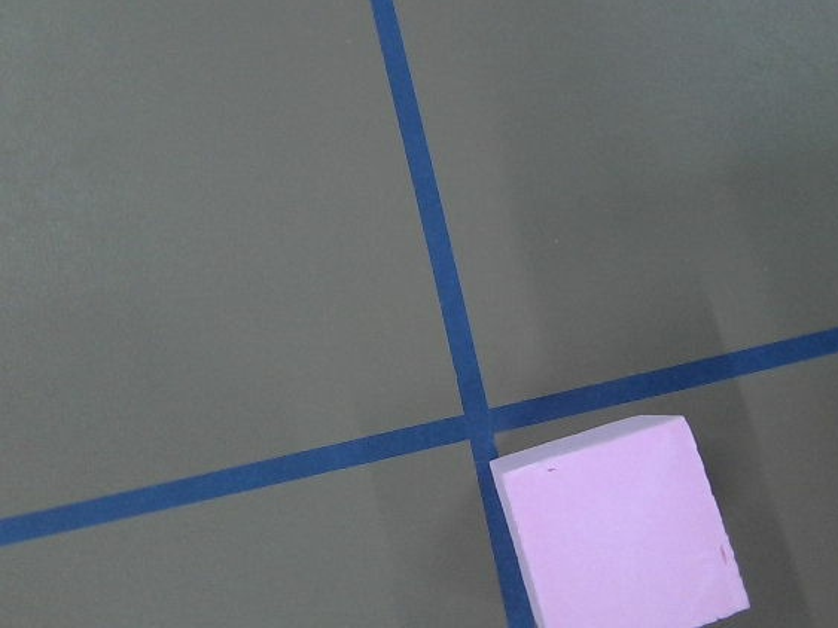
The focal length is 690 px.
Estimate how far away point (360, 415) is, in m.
0.28
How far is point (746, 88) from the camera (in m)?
0.31
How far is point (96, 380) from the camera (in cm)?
28.0
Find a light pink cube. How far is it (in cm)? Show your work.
Position in the image: (613, 517)
Edge pixels: (521, 566), (716, 506)
Apparent span = sqrt((716 - 521)**2 + (566 - 506)**2) = 204 px
Real span ~ 6.4 cm
Depth = focal length * real span / apparent span = 690 * 6.4 / 204 = 21.6 cm
